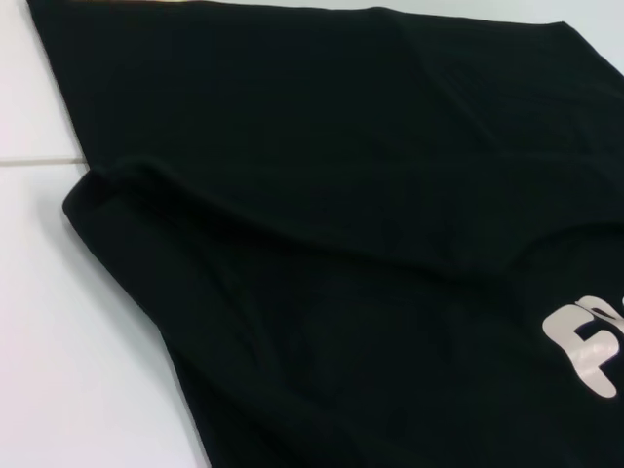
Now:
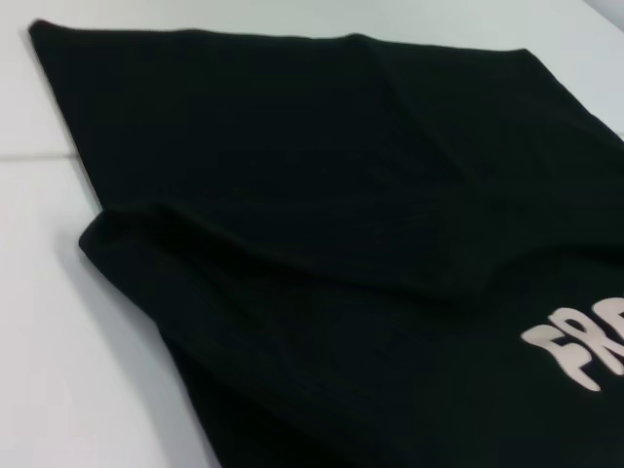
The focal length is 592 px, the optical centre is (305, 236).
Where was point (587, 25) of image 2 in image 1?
out of view
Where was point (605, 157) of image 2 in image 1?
out of view
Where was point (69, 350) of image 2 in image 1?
[49, 404]
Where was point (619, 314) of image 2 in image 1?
out of view
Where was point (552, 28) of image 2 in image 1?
out of view
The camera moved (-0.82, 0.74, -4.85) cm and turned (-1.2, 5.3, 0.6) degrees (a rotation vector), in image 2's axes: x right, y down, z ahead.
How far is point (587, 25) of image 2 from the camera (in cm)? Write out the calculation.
Same point in image 1: out of view, so can't triangulate
Depth by eye ≈ 84.0 cm
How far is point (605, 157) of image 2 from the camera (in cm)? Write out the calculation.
Same point in image 1: out of view, so can't triangulate
Depth by eye ≈ 53.5 cm
